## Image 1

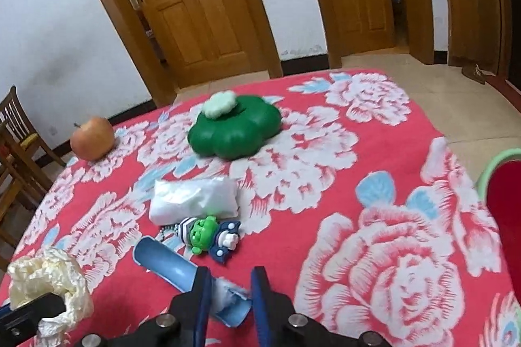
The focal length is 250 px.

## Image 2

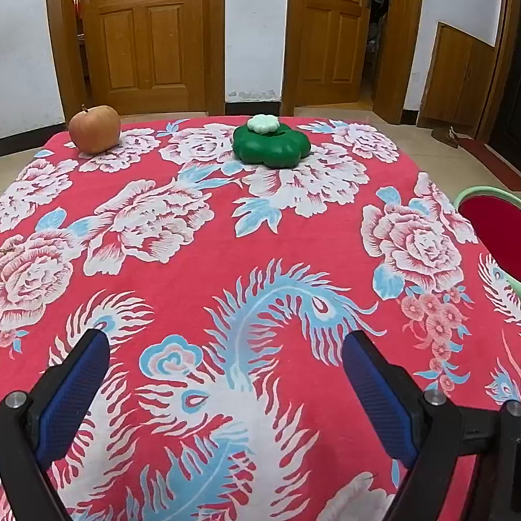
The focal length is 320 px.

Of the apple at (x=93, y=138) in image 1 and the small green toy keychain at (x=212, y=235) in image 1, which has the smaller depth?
the small green toy keychain
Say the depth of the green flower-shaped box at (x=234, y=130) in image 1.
0.217 m
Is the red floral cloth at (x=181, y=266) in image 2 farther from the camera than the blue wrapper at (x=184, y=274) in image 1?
yep
